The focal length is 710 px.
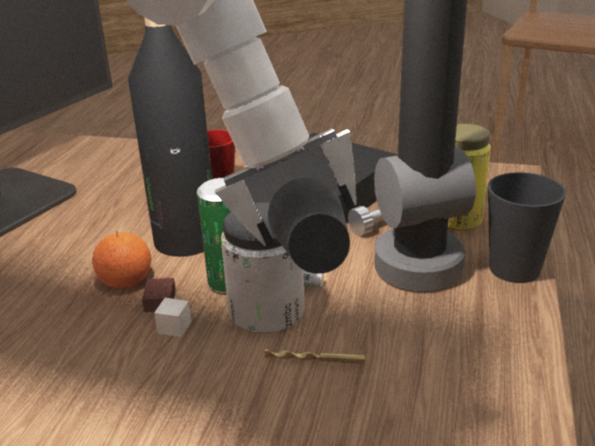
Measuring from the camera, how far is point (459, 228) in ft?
3.142

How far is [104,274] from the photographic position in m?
0.840

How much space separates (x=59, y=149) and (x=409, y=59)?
2.459ft

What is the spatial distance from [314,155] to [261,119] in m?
0.553

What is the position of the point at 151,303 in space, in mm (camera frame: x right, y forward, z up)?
(-170, 822, -93)

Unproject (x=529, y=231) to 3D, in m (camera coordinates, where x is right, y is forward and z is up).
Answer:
(0.265, 0.808, -0.010)

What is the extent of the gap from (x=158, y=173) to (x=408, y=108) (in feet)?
1.046

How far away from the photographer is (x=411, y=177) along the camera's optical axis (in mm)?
787

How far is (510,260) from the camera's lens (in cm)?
83.9

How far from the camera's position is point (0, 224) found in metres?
1.003

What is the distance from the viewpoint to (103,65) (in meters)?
1.185

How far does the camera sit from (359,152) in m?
1.072

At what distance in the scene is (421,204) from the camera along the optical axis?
2.597 feet

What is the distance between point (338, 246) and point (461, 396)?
0.261 m

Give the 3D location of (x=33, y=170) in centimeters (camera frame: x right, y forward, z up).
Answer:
(-44.4, 118.1, 8.8)

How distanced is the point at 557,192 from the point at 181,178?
1.484 ft

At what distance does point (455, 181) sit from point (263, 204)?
217 mm

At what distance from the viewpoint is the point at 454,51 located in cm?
72.6
